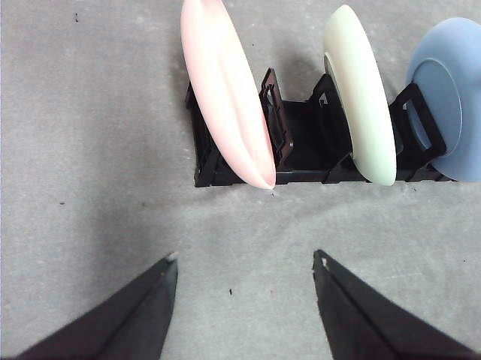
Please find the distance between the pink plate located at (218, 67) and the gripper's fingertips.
roughly 7in
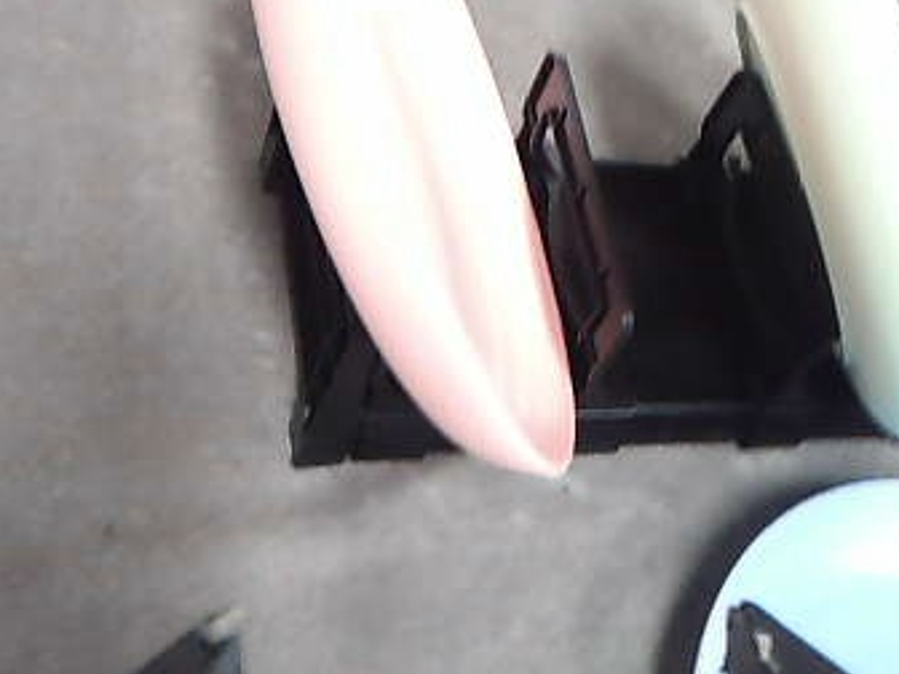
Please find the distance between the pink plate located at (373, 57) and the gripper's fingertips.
roughly 7in
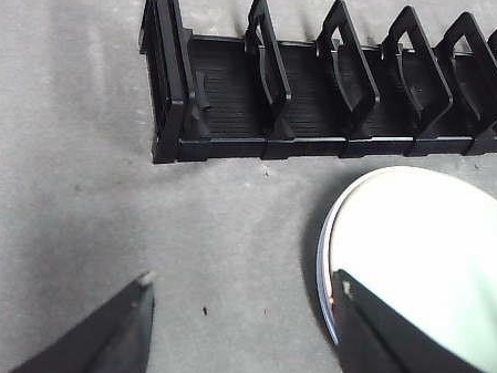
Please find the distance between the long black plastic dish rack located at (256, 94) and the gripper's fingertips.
roughly 13in
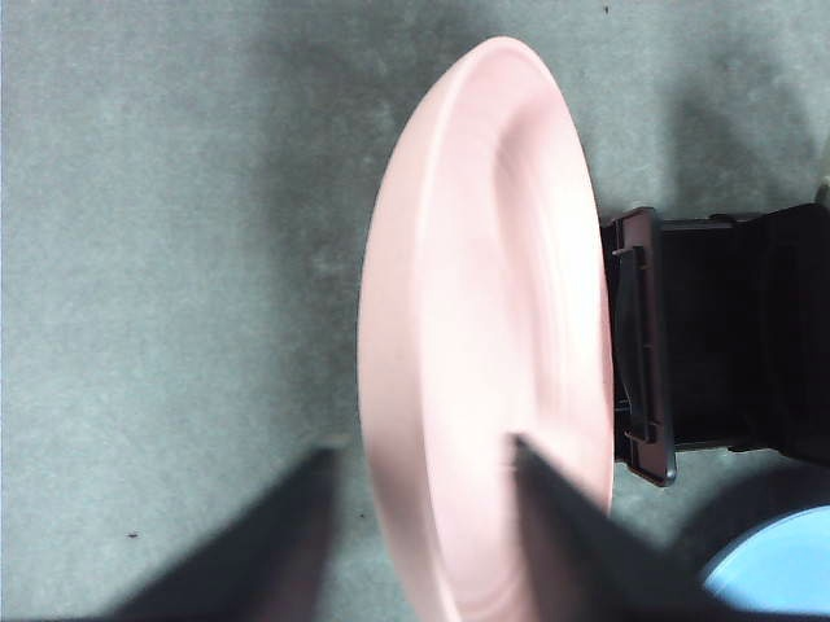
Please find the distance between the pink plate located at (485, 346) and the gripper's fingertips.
roughly 4in
